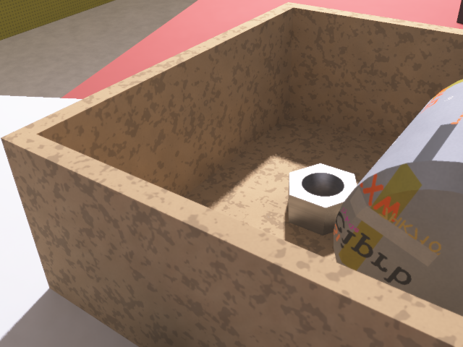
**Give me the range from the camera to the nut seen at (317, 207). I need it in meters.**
0.231

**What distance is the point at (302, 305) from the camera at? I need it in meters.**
0.122

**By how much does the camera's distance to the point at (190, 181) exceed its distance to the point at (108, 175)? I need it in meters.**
0.112

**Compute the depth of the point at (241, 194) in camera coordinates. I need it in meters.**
0.267

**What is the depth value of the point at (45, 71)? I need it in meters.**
2.882

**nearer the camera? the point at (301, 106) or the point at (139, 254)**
point at (139, 254)

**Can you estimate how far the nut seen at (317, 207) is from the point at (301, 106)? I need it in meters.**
0.117

